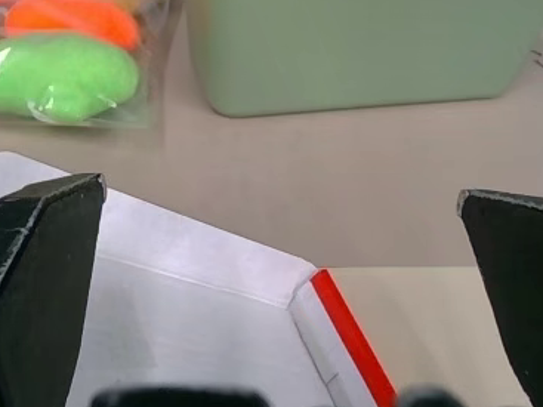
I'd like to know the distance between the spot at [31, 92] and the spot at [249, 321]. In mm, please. Best guess: 186 mm.
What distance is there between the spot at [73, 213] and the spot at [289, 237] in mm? Best guess: 225 mm.
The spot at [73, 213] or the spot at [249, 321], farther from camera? My answer is the spot at [249, 321].
